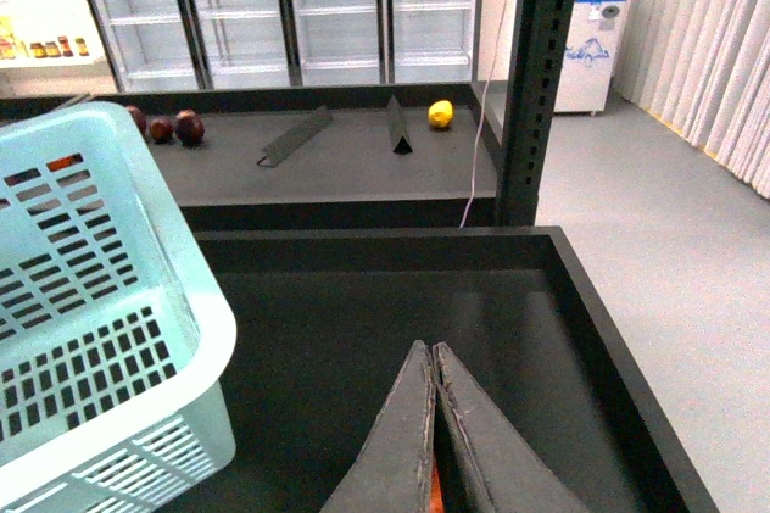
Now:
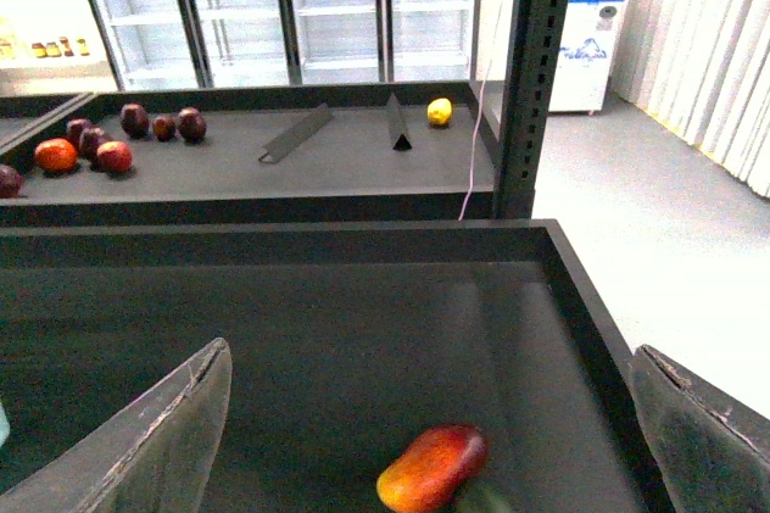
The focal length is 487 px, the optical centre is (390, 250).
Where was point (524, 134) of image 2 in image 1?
[528, 140]
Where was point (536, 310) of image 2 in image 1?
[540, 320]
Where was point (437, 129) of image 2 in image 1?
[439, 132]
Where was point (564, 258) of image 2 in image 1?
[569, 267]
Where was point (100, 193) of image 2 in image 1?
hidden
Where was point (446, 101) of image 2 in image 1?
[447, 103]
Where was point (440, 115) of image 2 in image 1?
[441, 117]
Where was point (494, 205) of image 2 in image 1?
[496, 211]
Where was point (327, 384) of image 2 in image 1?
[325, 398]
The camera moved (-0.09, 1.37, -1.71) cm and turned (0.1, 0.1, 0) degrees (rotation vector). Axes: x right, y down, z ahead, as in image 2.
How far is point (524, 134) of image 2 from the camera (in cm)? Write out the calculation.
Same point in image 1: (528, 140)
Lens distortion: small
With the camera's turn undone = (528, 140) rotated by (-0.1, -0.1, 0) degrees = (527, 141)
Shift in y = 141 - 134 = 7 px, too small to triangulate
Depth by eye ≈ 73.7 cm
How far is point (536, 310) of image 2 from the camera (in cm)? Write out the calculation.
Same point in image 1: (540, 320)
Lens distortion: small
With the camera's turn undone = (540, 320) rotated by (-0.1, -0.1, 0) degrees = (539, 321)
Shift in y = 321 - 310 = 11 px
Pixels from centre = 321 - 250 = 71 px
Depth = (focal length * move down - pixels from centre * move ahead) / shift = (487 * 1.37 - 71 * (-1.71)) / 11 = (667.19 - (-121.41)) / 11 = 788.6 / 11 = 71.7 cm
